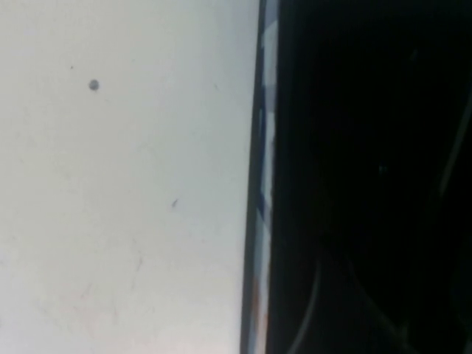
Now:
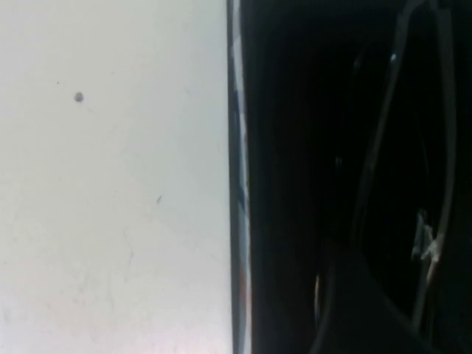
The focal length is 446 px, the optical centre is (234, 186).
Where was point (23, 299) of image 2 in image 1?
[17, 303]
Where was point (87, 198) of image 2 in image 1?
[95, 197]
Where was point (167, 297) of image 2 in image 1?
[175, 312]
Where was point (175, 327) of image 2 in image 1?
[182, 345]
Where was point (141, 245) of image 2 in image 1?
[150, 254]
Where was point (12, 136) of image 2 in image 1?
[17, 124]
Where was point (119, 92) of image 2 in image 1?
[139, 82]
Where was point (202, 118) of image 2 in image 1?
[228, 117]
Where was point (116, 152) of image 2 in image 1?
[130, 149]
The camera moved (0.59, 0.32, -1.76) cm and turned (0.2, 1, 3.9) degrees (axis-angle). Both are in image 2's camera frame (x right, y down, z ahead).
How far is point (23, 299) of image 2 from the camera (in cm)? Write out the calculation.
In image 1: (17, 303)
Lens distortion: small
Without the rotation = (17, 303) rotated by (-0.2, -1, -3.9) degrees = (16, 321)
Parallax in y = 321 - 299 = 22 px
Pixels from centre = 321 - 186 = 135 px
Depth = (focal length × move down - pixels from centre × move ahead) / parallax = (446 × 0.32 - 135 × (-1.76)) / 22 = (142.72 - (-237.6)) / 22 = 380.32 / 22 = 17.3 cm
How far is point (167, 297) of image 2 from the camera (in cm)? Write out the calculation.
In image 1: (175, 312)
Lens distortion: small
Without the rotation = (175, 312) rotated by (-0.2, -1, -3.9) degrees = (176, 318)
Parallax in y = 318 - 297 = 21 px
Pixels from centre = 318 - 186 = 132 px
Depth = (focal length × move down - pixels from centre × move ahead) / parallax = (446 × 0.32 - 132 × (-1.76)) / 21 = (142.72 - (-232.32)) / 21 = 375.04 / 21 = 17.9 cm
